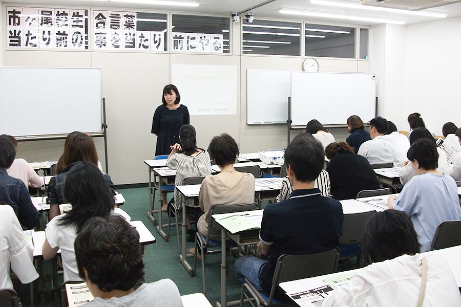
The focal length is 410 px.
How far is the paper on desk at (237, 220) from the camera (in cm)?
263.9
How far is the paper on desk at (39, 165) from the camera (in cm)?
505.1
